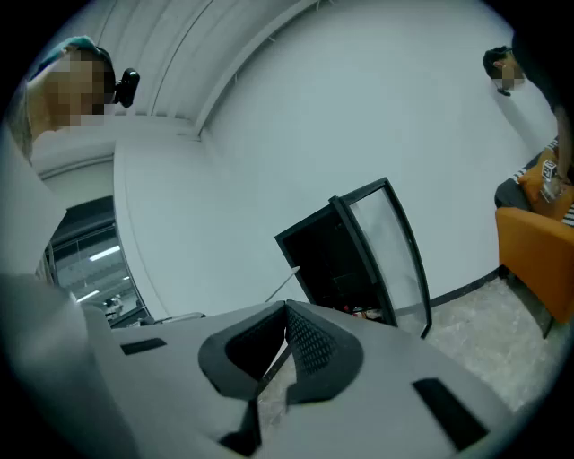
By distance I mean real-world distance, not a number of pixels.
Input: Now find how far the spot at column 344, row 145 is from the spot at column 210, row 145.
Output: 57.6 in.
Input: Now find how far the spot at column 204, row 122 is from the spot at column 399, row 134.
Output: 77.9 in.
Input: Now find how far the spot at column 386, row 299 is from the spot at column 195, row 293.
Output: 43.1 in.
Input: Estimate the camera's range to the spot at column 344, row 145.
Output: 30.6 in.
